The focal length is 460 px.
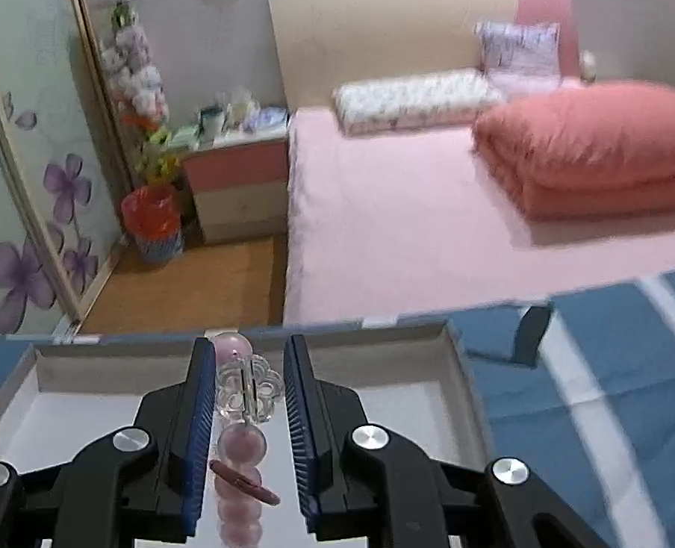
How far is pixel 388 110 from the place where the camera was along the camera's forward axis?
162.7 cm

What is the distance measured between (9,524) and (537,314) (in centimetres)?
36.7

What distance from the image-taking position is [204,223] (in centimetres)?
198.8

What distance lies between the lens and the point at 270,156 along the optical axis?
1.831 meters

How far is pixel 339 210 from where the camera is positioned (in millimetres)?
1223

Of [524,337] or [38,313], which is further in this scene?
[38,313]

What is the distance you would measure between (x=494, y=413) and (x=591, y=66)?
2.270 metres

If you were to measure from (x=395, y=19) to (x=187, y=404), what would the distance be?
2.092m

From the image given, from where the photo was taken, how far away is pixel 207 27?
1828 mm

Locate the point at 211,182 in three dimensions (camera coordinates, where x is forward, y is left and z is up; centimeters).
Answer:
(188.4, 53.1, 38.9)

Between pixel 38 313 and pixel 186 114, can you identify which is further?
pixel 186 114

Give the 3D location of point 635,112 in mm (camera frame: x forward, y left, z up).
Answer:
(964, -801, 384)

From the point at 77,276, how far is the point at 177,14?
1266 mm

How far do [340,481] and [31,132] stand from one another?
177.1 cm

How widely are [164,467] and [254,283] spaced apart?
5.610 ft

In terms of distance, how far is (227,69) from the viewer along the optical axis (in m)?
1.940

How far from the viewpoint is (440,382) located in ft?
0.988

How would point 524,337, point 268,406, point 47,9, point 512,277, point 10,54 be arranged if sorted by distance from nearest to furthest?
point 268,406, point 524,337, point 512,277, point 10,54, point 47,9

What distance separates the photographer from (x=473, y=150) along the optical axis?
1454 mm

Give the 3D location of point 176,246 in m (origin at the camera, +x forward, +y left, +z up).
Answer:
(1.951, 0.708, 0.117)

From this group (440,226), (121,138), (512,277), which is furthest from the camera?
(121,138)

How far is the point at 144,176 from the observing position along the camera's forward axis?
2003 millimetres

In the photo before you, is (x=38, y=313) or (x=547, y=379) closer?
(x=547, y=379)
